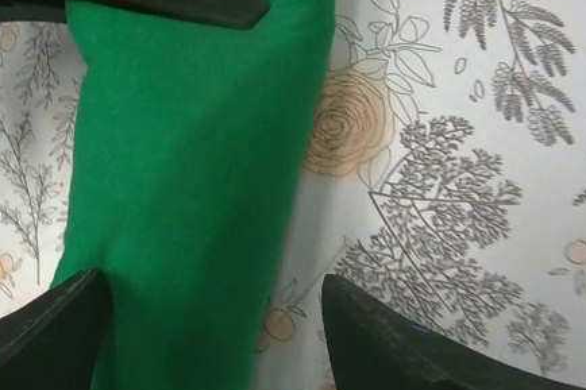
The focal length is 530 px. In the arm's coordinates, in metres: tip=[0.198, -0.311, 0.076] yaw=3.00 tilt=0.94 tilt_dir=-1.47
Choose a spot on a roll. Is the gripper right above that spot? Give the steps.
Roll: at (188, 203)
Where the gripper would land: (212, 284)
Error right in the image ≈ -0.006 m
Error up in the image ≈ 0.023 m
Image right, in the arm's axes = (cos(yaw), sin(yaw)) = (cos(3.00), sin(3.00)) = (-0.990, 0.141)
Image up, in the arm's axes = (-sin(yaw), cos(yaw)) = (-0.141, -0.990)
Move = error right · image right + error up · image up = -0.006 · (-0.990, 0.141) + 0.023 · (-0.141, -0.990) = (0.003, -0.024) m
Goal = tip + move = (0.198, -0.311) + (0.003, -0.024) = (0.201, -0.335) m
Distance to move = √(0.003² + (-0.024)²) = 0.024 m
Lined up (within 0.02 m)? 0.024 ≥ 0.02, so no
